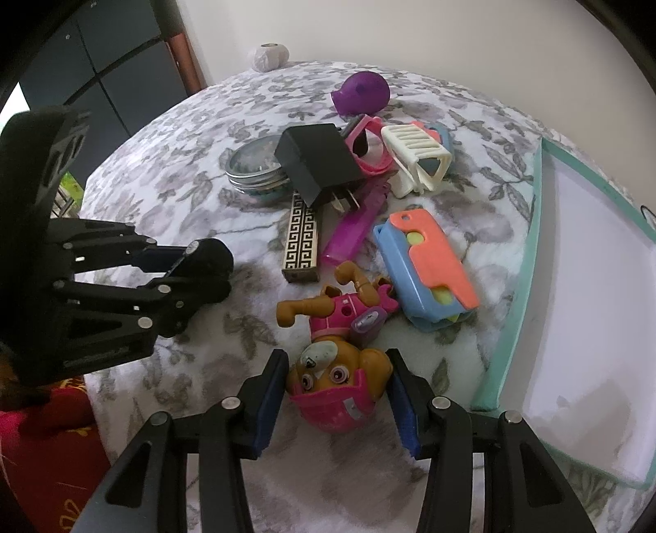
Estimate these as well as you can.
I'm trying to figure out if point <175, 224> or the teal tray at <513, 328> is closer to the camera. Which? teal tray at <513, 328>
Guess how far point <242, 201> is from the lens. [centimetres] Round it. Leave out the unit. 20
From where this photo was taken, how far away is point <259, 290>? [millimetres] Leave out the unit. 153
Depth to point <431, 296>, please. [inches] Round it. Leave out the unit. 5
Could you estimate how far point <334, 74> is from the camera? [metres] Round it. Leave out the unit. 0.38
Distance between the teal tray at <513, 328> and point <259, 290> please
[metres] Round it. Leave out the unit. 0.14
